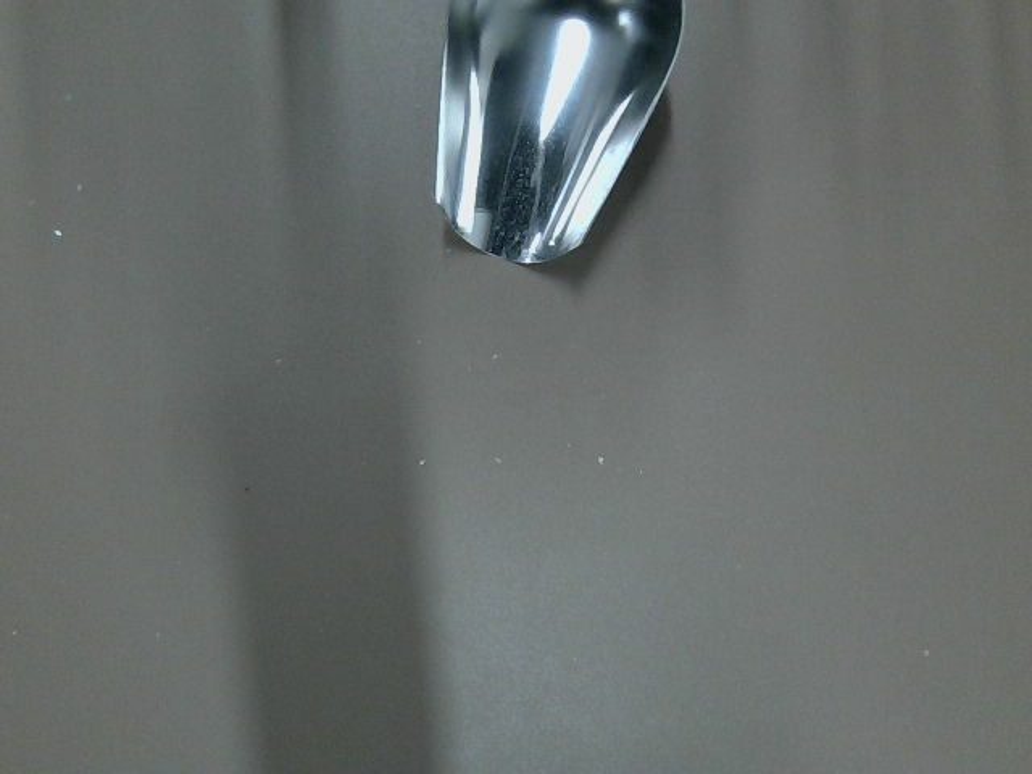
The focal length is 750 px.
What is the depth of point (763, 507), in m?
0.35
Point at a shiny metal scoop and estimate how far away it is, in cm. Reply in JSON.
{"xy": [553, 84], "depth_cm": 32.0}
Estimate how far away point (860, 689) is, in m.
0.35
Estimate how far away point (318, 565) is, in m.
0.35
